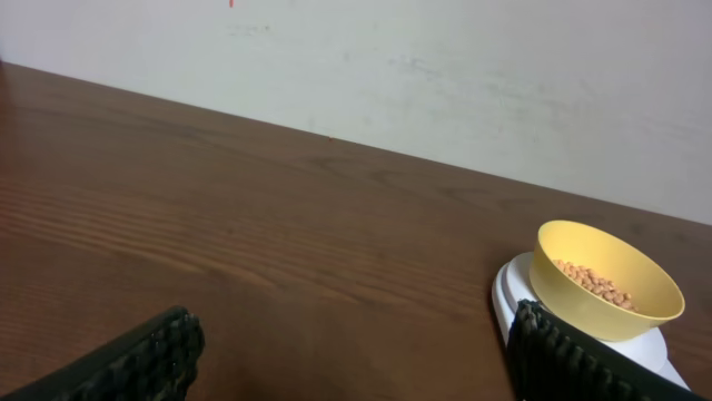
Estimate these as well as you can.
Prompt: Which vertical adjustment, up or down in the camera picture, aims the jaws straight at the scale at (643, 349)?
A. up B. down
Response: B

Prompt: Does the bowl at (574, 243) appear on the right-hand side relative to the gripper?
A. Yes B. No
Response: A

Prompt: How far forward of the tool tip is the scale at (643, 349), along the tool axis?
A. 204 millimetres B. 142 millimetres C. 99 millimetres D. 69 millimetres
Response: B

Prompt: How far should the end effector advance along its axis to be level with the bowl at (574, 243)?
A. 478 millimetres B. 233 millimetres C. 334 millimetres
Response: B

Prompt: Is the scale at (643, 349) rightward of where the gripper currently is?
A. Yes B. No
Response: A

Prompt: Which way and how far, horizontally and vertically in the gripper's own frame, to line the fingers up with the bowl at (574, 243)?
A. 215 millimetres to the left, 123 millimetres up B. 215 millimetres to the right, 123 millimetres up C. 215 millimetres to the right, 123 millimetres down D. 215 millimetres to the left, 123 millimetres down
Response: C

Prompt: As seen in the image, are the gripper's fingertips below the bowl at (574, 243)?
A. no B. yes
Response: B

